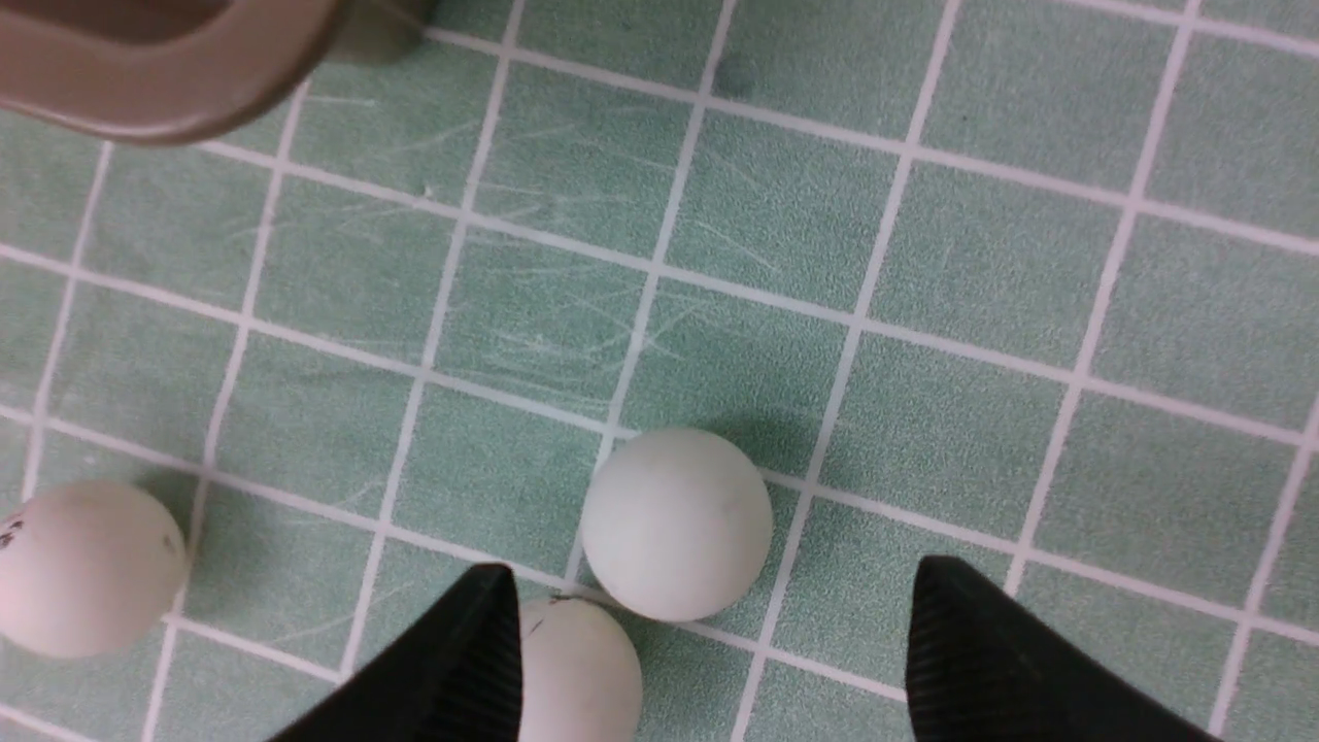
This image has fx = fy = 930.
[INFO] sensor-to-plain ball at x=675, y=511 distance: 184 millimeters.
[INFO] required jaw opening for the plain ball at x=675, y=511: 39 millimeters.
